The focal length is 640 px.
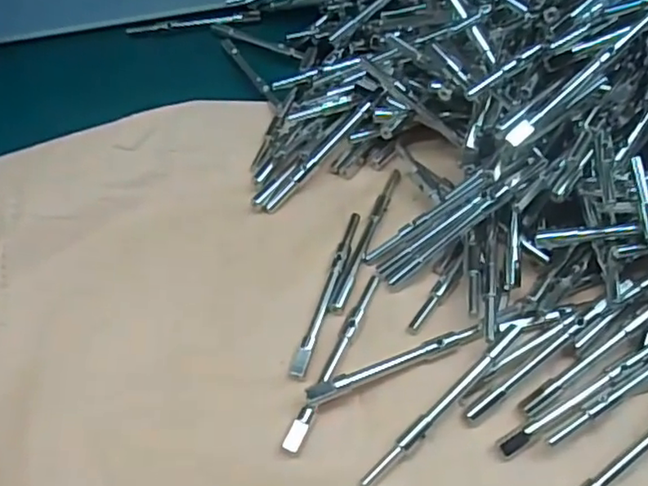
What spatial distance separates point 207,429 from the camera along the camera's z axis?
33.3 cm

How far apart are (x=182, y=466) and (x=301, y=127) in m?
0.240

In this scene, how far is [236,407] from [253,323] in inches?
1.96

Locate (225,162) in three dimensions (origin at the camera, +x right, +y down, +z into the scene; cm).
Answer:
(-6.7, -5.5, 44.1)

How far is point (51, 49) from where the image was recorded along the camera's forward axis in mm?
552

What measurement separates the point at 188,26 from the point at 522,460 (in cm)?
43.1

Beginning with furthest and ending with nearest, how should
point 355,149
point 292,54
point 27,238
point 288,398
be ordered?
1. point 292,54
2. point 355,149
3. point 27,238
4. point 288,398

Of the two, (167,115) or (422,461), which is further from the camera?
(167,115)

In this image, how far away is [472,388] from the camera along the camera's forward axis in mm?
329

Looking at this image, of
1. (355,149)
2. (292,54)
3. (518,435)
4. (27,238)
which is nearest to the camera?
(518,435)

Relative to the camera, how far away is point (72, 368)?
1.170 feet

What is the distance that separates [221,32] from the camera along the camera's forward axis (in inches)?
21.10

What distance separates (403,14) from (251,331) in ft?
0.851

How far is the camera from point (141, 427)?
0.335m

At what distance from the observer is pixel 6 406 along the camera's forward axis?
1.136 feet

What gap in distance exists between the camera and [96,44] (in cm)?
55.3

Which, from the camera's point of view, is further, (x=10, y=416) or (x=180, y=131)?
(x=180, y=131)

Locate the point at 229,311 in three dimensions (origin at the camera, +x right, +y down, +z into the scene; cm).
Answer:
(-5.5, 4.0, 37.5)

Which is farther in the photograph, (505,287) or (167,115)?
(167,115)

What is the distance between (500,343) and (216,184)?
214 mm

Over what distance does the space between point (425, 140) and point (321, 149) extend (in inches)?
3.00

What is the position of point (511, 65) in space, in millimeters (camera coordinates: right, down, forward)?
(108, -102, 361)

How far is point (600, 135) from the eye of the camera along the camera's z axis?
1.107 feet
